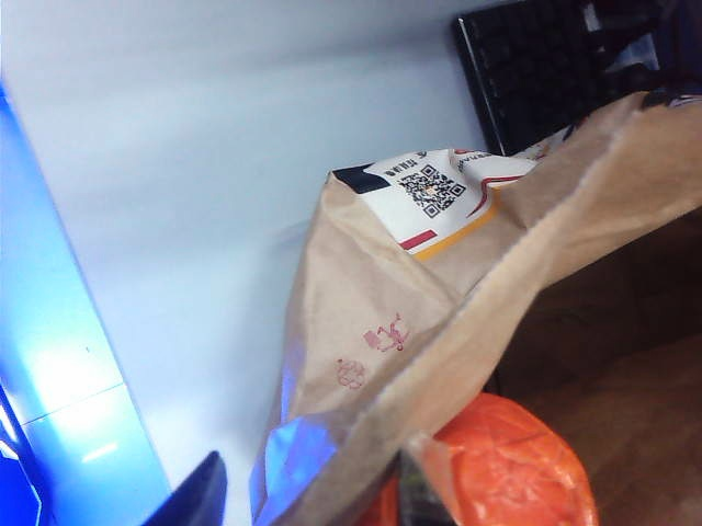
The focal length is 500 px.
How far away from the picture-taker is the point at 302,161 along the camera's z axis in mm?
335

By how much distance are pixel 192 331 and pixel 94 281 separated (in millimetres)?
59

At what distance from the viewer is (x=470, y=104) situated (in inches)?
16.16

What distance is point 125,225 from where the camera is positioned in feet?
0.915

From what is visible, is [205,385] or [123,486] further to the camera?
[123,486]

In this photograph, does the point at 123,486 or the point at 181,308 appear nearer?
the point at 181,308

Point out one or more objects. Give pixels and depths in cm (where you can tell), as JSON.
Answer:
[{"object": "orange", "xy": [517, 472]}, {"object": "keyboard", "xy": [548, 65], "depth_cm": 40.7}]

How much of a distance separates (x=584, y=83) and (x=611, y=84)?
0.033 metres

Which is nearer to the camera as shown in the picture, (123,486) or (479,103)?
(479,103)

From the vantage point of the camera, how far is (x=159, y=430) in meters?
0.283

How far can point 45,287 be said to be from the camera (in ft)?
2.838

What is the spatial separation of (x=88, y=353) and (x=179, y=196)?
0.733 m

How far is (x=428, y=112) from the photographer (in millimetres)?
389

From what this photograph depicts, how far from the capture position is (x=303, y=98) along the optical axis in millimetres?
337

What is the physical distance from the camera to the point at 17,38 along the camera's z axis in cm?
25.7

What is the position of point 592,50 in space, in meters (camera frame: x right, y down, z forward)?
(0.202, -0.181, 0.429)

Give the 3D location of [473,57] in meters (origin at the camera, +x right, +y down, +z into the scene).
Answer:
(0.091, -0.160, 0.392)

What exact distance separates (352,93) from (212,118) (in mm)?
104
